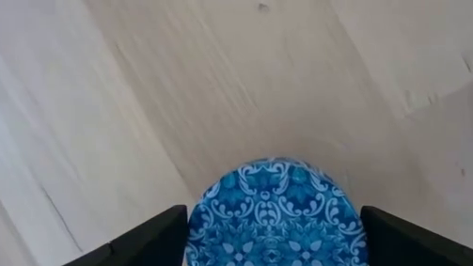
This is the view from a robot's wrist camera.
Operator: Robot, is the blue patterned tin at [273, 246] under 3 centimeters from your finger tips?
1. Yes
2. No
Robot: 1
